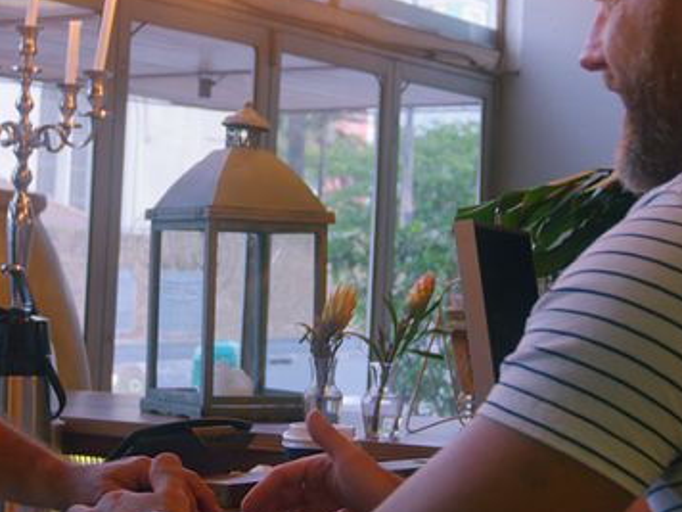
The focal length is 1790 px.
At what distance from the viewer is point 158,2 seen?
742 centimetres

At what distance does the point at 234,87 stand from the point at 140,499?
6.54 metres

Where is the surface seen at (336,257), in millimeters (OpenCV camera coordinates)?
(-25, 8, 8808)

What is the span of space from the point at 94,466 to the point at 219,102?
6.05 m

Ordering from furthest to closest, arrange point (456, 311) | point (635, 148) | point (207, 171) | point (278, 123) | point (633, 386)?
point (278, 123) → point (456, 311) → point (207, 171) → point (635, 148) → point (633, 386)

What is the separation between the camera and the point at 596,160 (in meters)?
9.74

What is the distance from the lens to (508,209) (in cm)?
303

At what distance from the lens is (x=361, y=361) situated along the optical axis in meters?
8.93

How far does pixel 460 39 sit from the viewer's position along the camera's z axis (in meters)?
9.65

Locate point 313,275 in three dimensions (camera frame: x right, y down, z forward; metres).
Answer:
(-0.06, 0.04, 3.84)

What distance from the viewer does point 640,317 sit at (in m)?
1.22

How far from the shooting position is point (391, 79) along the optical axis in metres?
9.09

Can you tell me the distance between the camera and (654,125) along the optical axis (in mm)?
1505

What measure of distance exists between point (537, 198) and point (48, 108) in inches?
165

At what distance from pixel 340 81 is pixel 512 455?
25.1ft

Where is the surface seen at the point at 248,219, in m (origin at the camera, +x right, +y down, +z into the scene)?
(-0.19, -0.07, 3.61)

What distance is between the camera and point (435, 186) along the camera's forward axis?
959 cm

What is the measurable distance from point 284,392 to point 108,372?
3.47m

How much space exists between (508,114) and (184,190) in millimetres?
6543

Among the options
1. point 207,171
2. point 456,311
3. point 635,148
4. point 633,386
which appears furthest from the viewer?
point 456,311

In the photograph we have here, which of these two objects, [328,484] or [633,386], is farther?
[328,484]

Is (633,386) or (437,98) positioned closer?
(633,386)

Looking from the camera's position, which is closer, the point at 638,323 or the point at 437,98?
the point at 638,323
